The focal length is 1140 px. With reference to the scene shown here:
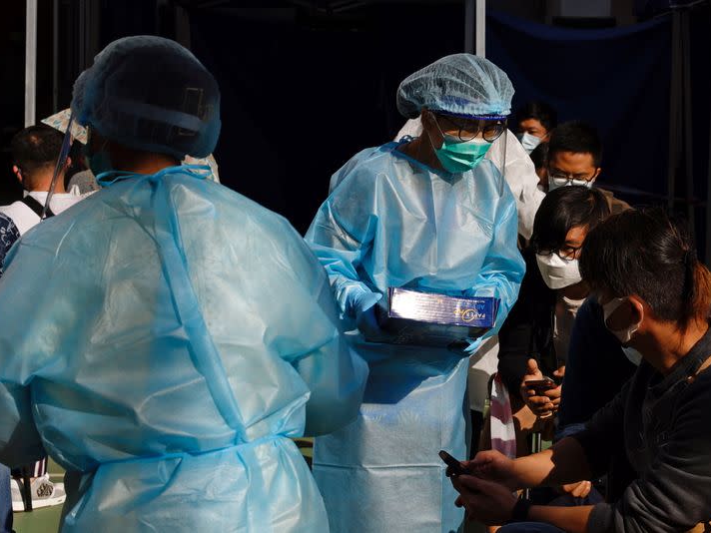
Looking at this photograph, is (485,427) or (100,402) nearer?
(100,402)

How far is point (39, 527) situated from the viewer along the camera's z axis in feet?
13.4

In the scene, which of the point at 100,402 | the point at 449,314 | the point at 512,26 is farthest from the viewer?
the point at 512,26

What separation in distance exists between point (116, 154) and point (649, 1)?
576cm

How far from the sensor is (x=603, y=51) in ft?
22.9

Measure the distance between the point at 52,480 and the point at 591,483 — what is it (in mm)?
2577

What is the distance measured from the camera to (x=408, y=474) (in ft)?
10.0

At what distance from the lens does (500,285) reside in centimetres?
303

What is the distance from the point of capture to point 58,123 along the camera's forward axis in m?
4.75

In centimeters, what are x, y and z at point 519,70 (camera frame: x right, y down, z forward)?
(97, -116, 673)

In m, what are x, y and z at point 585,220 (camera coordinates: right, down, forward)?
(0.65, -0.13, 3.24)

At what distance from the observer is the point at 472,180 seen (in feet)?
10.0

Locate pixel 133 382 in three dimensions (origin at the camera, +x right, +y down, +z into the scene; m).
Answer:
(-0.35, 0.18, 1.77)

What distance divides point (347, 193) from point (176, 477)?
136cm

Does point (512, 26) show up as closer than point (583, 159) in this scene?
No

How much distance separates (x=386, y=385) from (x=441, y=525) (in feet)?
1.38

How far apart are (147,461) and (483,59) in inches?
66.9

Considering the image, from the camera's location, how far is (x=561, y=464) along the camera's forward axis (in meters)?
2.27

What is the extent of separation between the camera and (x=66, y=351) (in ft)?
5.81

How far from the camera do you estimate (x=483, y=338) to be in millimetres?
2881

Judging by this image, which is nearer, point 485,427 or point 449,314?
point 449,314

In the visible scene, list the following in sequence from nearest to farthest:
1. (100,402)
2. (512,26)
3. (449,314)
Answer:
(100,402), (449,314), (512,26)

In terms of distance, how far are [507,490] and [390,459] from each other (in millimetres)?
923
